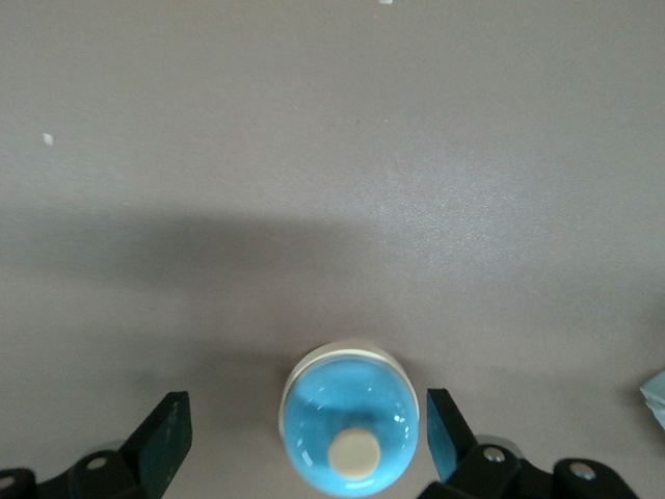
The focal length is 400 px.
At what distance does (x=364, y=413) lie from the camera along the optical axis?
0.518 ft

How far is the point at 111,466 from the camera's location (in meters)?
0.102

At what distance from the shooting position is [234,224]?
187mm

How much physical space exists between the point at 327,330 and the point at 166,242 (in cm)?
8.6

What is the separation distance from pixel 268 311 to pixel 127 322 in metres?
0.067

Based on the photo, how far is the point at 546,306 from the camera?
19.2 centimetres

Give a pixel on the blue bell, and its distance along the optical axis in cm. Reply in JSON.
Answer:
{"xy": [350, 432], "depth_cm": 15.4}

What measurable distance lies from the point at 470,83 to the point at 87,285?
20.2 cm

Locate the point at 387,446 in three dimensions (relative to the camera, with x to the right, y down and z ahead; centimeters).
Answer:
(2.1, 7.8, 15.9)

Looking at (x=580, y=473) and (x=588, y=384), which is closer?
(x=580, y=473)

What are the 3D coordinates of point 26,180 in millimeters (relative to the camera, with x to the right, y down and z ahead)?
(-142, -33, 184)

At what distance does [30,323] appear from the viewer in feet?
0.612

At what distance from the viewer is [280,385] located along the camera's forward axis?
192 mm

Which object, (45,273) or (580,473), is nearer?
(580,473)

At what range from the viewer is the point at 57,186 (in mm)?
184

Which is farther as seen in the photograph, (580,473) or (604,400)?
(604,400)

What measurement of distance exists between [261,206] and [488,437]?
15.6 centimetres

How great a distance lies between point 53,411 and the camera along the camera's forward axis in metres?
0.189
